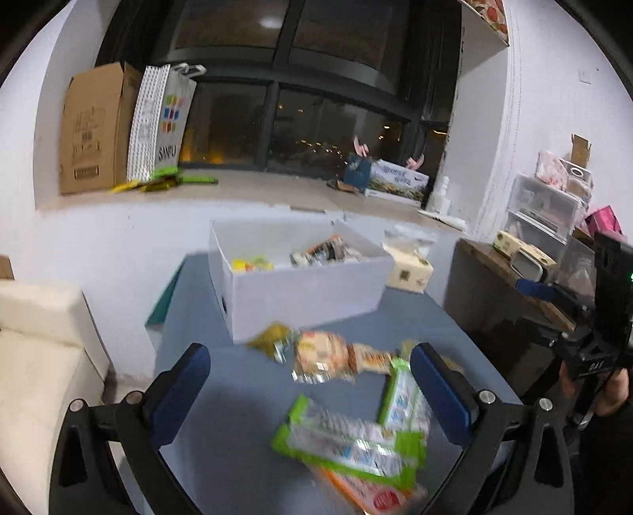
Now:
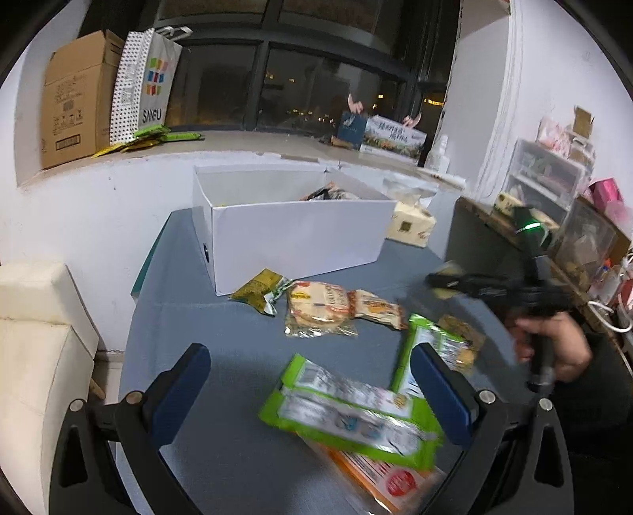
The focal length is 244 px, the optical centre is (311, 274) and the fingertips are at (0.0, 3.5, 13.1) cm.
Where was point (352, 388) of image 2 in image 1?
[347, 423]
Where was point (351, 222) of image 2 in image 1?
[353, 281]
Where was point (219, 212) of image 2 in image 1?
[238, 278]
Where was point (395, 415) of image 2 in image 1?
[382, 444]
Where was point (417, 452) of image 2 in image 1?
[400, 474]
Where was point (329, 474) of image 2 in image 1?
[326, 493]
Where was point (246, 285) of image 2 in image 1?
[259, 335]
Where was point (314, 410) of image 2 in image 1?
[316, 440]
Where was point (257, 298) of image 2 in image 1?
[269, 347]
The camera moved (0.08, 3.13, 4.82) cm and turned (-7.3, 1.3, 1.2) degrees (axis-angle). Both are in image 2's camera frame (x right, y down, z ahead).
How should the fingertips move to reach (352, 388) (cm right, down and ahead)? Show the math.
Same point in image 1: (347, 423)
Lens distortion: too large to triangulate
Depth by eye: about 19.1 cm
Right of the camera: about 3.5 cm
Down from the camera: about 9.8 cm
From the fingertips = (right, down, depth) - fingertips = (3.5, 9.8, 19.1) - (0.0, 3.5, 13.1) = (3.5, 6.3, 6.0) cm
Would closing now pinch that exact spot? no
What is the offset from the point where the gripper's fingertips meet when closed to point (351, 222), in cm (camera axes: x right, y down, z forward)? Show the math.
Same point in image 1: (353, 281)
Lens distortion: small
With the camera's turn undone = (353, 281) rotated by (7.3, -1.3, -1.2) degrees = (347, 249)
Parallax in y = 249 - 222 = 27 px
Pixels from centre = 249 - 274 = -25 px
Depth = (focal length * move down - pixels from centre * move ahead) / parallax = (244 * 3.13 - (-25) * 4.82) / 27 = (763.72 - (-120.5)) / 27 = 884.22 / 27 = 32.7 cm
Right of the camera: about 5.4 cm
Down from the camera: about -7.2 cm
From the fingertips = (right, down, depth) - fingertips = (5.4, -7.2, 32.7) - (0.0, 3.5, 13.1) = (5.4, -10.7, 19.6) cm
Would closing now pinch that exact spot? no
